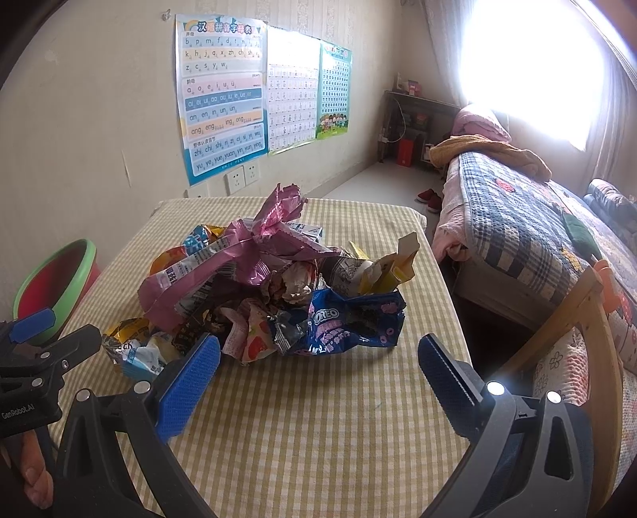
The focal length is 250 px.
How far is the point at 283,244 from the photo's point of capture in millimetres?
209

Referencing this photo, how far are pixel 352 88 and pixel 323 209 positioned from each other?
1380 mm

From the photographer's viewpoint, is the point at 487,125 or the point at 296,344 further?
the point at 487,125

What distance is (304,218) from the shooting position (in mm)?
418

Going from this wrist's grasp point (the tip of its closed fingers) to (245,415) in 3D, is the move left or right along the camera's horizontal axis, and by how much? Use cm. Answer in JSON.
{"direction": "left", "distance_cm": 6.5}

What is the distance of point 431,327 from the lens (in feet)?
0.827

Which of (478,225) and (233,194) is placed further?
(233,194)

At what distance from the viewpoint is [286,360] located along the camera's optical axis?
22.3 centimetres

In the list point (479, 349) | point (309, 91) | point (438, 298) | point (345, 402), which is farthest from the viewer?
point (309, 91)

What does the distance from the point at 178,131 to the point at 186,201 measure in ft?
0.979

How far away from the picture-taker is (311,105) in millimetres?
1038

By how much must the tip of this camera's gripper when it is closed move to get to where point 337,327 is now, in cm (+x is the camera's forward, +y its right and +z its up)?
(8.0, 1.5, -1.5)

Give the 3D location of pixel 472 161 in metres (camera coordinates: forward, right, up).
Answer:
(0.827, 0.661, 0.461)

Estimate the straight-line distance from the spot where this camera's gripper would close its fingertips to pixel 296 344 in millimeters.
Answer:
50

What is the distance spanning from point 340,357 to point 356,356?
0.053 feet

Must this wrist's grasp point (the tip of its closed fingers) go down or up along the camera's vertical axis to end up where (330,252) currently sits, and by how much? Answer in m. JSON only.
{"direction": "up", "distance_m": 0.051}

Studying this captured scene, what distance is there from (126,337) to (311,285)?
204 millimetres

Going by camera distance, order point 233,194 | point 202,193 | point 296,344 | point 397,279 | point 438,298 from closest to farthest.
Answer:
point 296,344, point 397,279, point 438,298, point 202,193, point 233,194

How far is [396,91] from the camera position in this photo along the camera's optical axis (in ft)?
6.167

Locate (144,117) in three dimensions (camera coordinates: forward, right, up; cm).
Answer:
(43.4, -46.9, 40.5)

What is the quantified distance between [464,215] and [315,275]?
0.327m

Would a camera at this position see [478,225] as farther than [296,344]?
Yes

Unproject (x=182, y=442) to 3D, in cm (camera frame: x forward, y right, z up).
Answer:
(14.8, -11.9, -15.1)

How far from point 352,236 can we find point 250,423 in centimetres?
29.9

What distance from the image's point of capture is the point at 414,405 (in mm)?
186

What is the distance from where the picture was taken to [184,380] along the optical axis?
2.81 inches

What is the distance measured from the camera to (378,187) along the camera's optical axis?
5.496ft
